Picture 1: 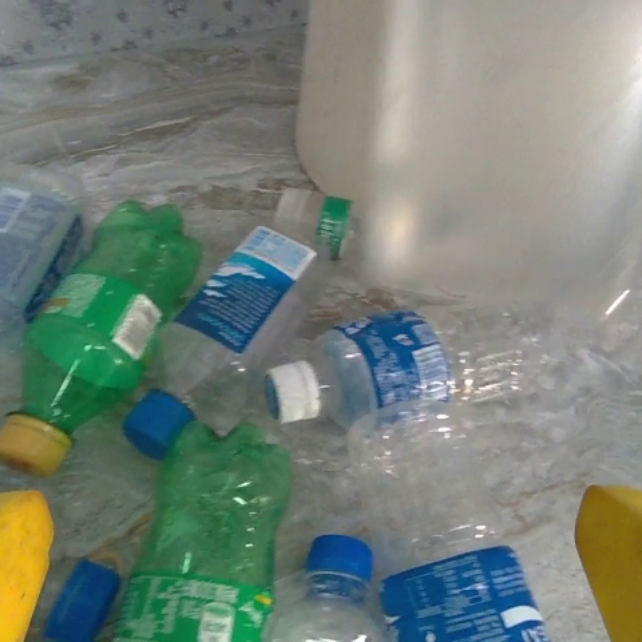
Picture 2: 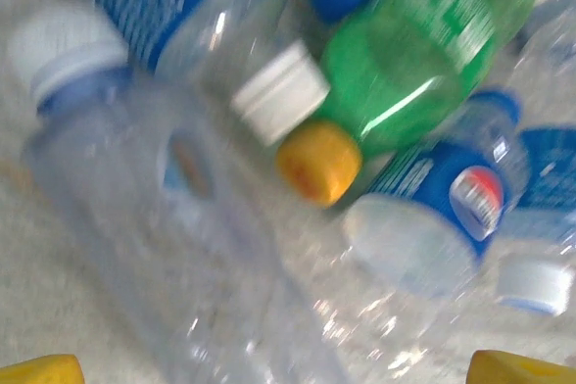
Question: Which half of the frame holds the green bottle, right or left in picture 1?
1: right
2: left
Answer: 2

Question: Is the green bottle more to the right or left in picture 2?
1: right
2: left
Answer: 1

